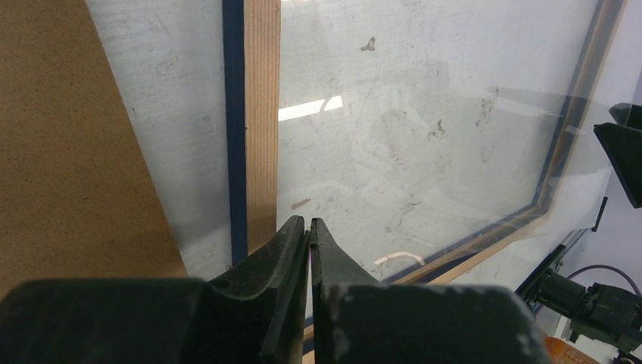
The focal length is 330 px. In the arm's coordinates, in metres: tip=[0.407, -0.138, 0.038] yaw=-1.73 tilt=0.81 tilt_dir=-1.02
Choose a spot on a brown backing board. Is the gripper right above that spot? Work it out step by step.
Brown backing board: at (85, 229)
Where the gripper would land: (276, 202)
Gap right in the image ≈ -0.080 m
Gap up in the image ≈ 0.014 m (measured in the arm's xy plane; from this camera angle, the point appears below the landing spot)
Image right, in the arm's axes = (cos(yaw), sin(yaw)) = (cos(-1.73), sin(-1.73)) = (-0.159, -0.987)
Image up, in the arm's axes = (-sin(yaw), cos(yaw)) = (0.987, -0.159)
Move = gap right * image right + gap up * image up = -0.080 * (-0.159, -0.987) + 0.014 * (0.987, -0.159) = (0.027, 0.077) m
Target = tip + move = (0.407, -0.138) + (0.027, 0.077) = (0.434, -0.061) m
Distance to move = sqrt(0.027^2 + 0.077^2) = 0.082 m
Lined up (within 0.02 m)? 0.082 >= 0.02, so no
